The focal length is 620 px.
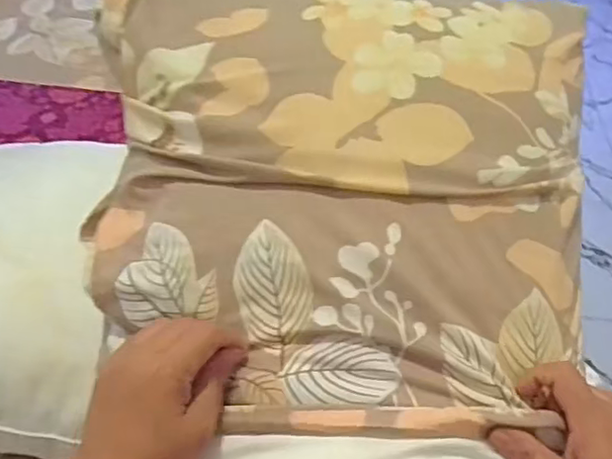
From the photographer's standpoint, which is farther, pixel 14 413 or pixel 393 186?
pixel 14 413

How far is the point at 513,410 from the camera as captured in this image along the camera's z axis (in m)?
0.386

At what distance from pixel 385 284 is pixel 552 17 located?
29.3 centimetres

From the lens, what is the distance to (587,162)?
2009 mm

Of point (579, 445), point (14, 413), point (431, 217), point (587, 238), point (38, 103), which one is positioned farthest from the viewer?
point (587, 238)

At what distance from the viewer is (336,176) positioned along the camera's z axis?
43.1 cm

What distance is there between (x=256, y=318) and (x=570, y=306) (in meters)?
0.232

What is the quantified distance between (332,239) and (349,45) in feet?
0.511

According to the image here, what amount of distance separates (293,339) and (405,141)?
0.527ft

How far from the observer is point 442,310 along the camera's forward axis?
0.402 meters

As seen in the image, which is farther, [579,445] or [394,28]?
[394,28]

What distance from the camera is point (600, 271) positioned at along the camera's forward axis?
157.5 cm

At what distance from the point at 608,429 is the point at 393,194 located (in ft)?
0.671

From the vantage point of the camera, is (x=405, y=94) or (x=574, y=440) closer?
(x=574, y=440)

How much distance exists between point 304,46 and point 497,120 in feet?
0.506

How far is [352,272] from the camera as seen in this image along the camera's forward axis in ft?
1.327

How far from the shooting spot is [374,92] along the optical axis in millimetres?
452

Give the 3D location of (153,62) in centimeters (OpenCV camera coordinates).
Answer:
(-11.4, -12.5, 48.8)

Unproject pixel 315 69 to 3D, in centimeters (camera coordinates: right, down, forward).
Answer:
(0.9, -11.7, 46.3)

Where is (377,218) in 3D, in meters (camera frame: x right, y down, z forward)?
(0.050, -0.007, 0.420)

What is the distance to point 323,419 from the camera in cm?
37.3

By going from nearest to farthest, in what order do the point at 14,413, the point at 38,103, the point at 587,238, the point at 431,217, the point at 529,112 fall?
1. the point at 431,217
2. the point at 529,112
3. the point at 14,413
4. the point at 38,103
5. the point at 587,238

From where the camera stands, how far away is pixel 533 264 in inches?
16.85
